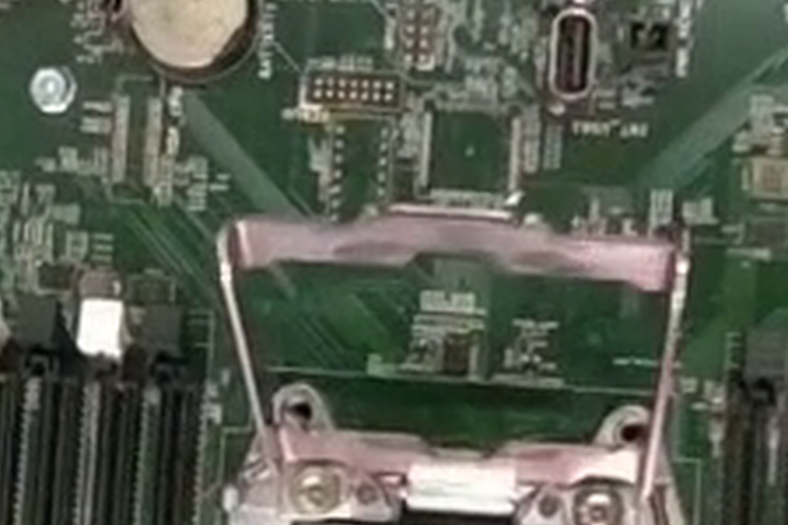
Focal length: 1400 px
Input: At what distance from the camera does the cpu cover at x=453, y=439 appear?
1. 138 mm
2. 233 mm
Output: 2. 233 mm
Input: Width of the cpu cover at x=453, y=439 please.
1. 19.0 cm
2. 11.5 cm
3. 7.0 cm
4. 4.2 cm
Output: 3. 7.0 cm
